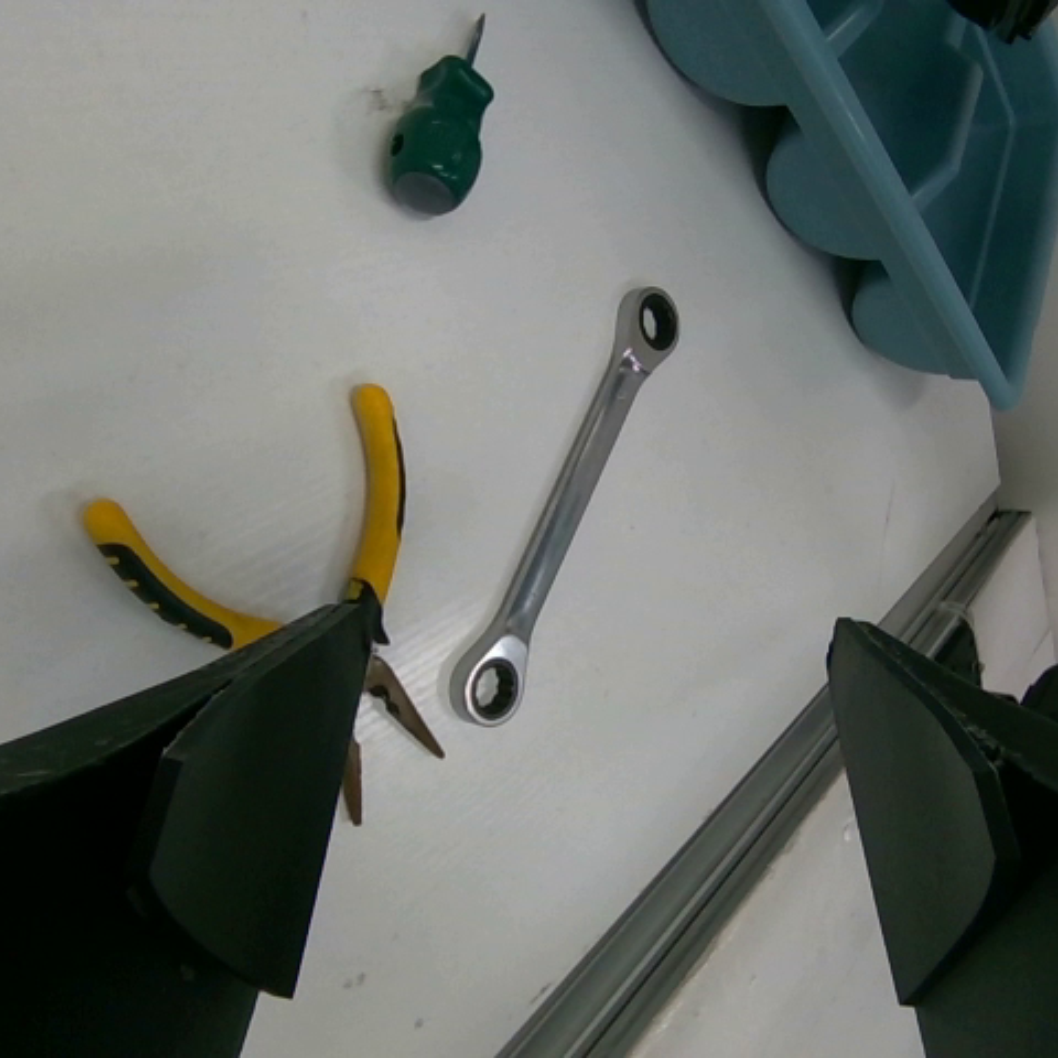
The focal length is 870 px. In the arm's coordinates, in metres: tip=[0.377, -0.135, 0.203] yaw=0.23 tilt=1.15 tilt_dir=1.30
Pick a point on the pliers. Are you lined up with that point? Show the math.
Pliers: pixel (177, 605)
Going straight down, the gripper lands at: (193, 604)
Gap right in the image ~ -0.004 m
Gap up in the image ~ 0.000 m
Image right, in the arm's axes = (cos(yaw), sin(yaw)) = (cos(0.23), sin(0.23)) = (0.974, 0.228)
Image up, in the arm's axes = (-sin(yaw), cos(yaw)) = (-0.228, 0.974)
Move = gap right * image right + gap up * image up = -0.004 * (0.974, 0.228) + 0.000 * (-0.228, 0.974) = (-0.004, -0.001) m
Target = tip + move = (0.377, -0.135) + (-0.004, -0.001) = (0.373, -0.136) m
Distance to move = sqrt((-0.004)**2 + (-0.001)**2) = 0.004 m
Lined up (within 0.02 m)? 0.004 < 0.02, so yes
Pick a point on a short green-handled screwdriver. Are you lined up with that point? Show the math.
Short green-handled screwdriver: pixel (433, 166)
Going straight down, the gripper lands at: (193, 604)
Gap right in the image ~ 0.071 m
Gap up in the image ~ 0.159 m
Image right, in the arm's axes = (cos(yaw), sin(yaw)) = (cos(0.23), sin(0.23)) = (0.974, 0.228)
Image up, in the arm's axes = (-sin(yaw), cos(yaw)) = (-0.228, 0.974)
Move = gap right * image right + gap up * image up = 0.071 * (0.974, 0.228) + 0.159 * (-0.228, 0.974) = (0.033, 0.171) m
Target = tip + move = (0.377, -0.135) + (0.033, 0.171) = (0.410, 0.036) m
Distance to move = sqrt(0.033**2 + 0.171**2) = 0.174 m
Lined up (within 0.02 m)? 0.174 >= 0.02, so no
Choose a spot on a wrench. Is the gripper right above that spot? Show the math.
Wrench: pixel (486, 682)
Going straight down, the gripper lands at: (193, 604)
Gap right in the image ~ 0.126 m
Gap up in the image ~ -0.036 m
Image right, in the arm's axes = (cos(yaw), sin(yaw)) = (cos(0.23), sin(0.23)) = (0.974, 0.228)
Image up, in the arm's axes = (-sin(yaw), cos(yaw)) = (-0.228, 0.974)
Move = gap right * image right + gap up * image up = 0.126 * (0.974, 0.228) + (-0.036) * (-0.228, 0.974) = (0.131, -0.006) m
Target = tip + move = (0.377, -0.135) + (0.131, -0.006) = (0.508, -0.141) m
Distance to move = sqrt(0.131**2 + (-0.006)**2) = 0.131 m
Lined up (within 0.02 m)? 0.131 >= 0.02, so no
